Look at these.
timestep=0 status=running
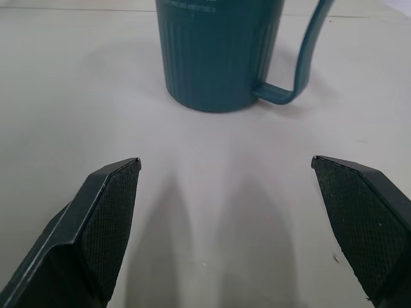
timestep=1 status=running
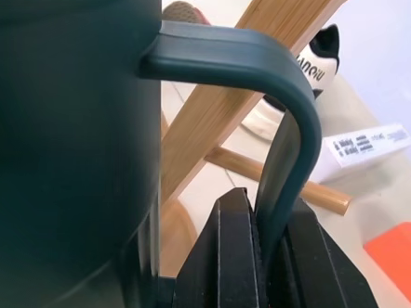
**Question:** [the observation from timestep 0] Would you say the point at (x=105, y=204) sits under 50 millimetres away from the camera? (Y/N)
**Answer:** N

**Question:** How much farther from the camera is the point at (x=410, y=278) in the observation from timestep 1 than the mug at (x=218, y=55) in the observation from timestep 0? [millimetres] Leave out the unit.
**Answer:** 225

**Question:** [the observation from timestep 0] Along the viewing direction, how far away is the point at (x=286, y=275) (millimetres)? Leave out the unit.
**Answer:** 98

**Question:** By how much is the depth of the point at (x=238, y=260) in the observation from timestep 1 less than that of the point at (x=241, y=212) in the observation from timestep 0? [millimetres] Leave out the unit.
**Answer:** 53

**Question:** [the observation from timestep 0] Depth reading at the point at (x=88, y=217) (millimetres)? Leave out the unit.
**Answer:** 60

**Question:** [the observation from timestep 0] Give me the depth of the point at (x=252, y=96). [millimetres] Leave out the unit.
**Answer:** 167

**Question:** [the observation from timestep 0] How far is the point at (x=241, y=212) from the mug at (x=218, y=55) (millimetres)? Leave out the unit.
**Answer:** 85

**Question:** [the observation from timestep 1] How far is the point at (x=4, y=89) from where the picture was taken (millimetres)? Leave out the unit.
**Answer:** 57

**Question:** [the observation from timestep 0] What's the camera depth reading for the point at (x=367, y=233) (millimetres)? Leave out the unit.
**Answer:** 67

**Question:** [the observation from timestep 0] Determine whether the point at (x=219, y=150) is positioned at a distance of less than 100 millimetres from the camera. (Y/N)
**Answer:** N

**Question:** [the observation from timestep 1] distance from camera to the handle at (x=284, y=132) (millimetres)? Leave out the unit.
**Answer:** 72

